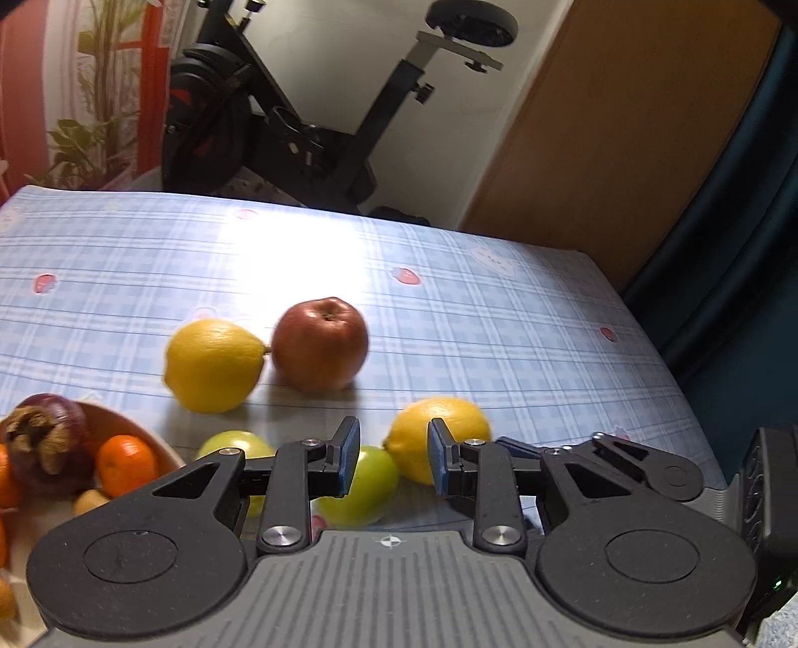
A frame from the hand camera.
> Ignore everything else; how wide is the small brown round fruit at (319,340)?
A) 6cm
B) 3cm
A
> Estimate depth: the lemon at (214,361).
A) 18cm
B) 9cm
A
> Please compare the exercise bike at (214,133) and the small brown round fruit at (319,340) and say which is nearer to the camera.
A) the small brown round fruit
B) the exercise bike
A
